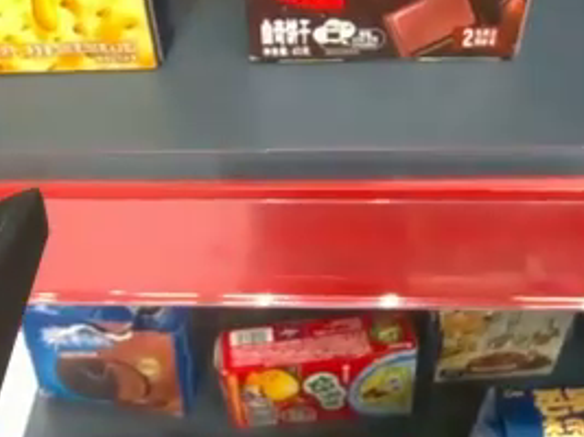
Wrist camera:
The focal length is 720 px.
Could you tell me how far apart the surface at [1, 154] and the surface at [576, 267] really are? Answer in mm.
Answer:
A string stretched from the surface at [1, 154] to the surface at [576, 267] would measure 169 mm.
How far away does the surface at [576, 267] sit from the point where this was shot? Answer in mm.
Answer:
The surface at [576, 267] lies at roughly 204 mm from the camera.
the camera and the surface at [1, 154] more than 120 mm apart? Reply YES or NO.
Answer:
YES
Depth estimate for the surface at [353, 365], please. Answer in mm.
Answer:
Along the camera's viewing axis, the surface at [353, 365] is 498 mm out.
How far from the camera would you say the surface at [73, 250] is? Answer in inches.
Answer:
The z-distance from the camera to the surface at [73, 250] is 8.1 in.
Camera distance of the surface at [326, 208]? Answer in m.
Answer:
The distance between the lens and the surface at [326, 208] is 0.199 m.
